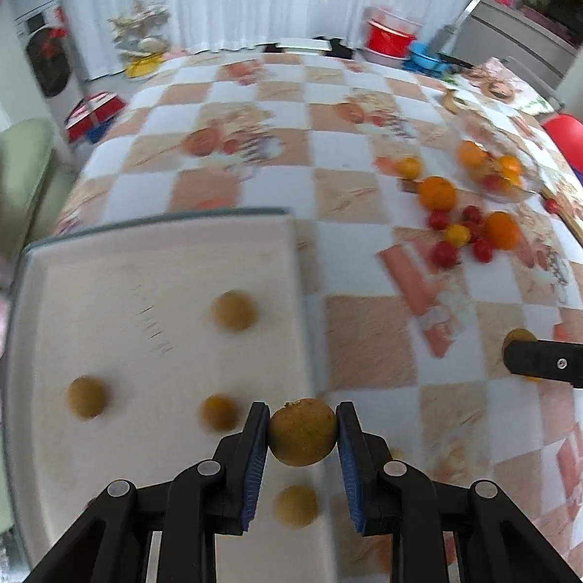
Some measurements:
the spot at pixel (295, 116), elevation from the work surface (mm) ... 0
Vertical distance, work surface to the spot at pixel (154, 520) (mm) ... 110
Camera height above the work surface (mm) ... 189
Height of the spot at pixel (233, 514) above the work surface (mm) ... 112
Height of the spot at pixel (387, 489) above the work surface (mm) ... 110
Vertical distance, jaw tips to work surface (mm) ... 55
